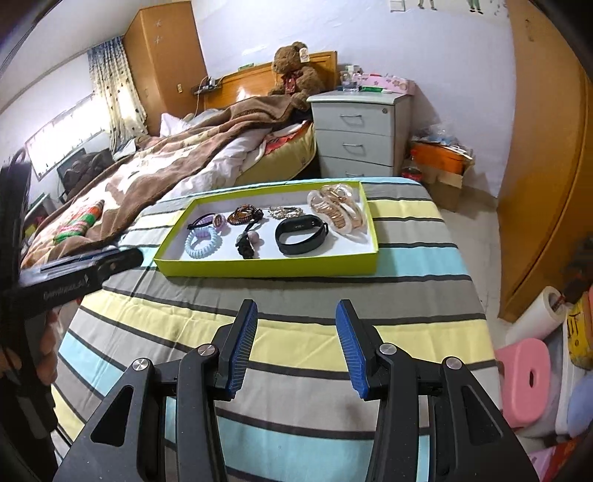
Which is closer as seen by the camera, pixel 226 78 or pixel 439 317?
pixel 439 317

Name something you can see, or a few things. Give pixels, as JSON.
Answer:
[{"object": "pink stool", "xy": [528, 382]}]

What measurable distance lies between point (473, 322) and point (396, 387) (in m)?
0.180

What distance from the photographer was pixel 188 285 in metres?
0.262

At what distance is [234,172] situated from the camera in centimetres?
74.8

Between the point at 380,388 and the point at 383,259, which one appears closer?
the point at 380,388

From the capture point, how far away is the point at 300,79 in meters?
0.921

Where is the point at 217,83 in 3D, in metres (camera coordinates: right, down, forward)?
(-0.692, -1.473, 1.554)

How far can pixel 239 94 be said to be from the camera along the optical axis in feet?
5.087

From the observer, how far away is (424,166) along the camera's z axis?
942 millimetres

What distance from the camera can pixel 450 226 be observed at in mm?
933

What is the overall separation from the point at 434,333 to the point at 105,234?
2.611ft

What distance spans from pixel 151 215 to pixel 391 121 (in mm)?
884

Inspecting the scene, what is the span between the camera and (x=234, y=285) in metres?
0.252

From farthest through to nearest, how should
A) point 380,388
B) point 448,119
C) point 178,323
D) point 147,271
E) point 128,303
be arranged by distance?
point 448,119
point 147,271
point 128,303
point 178,323
point 380,388

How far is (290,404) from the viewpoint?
0.497 feet

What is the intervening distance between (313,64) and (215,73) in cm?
119.4

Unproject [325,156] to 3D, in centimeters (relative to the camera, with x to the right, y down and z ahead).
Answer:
(15.3, -45.3, 104.6)
